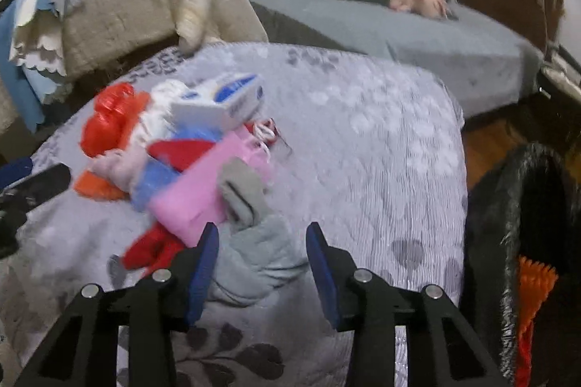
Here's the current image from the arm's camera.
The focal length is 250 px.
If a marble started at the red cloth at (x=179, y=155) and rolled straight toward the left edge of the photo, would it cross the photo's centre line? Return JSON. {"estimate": "no"}
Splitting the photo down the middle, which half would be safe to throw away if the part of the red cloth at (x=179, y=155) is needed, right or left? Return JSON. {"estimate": "right"}
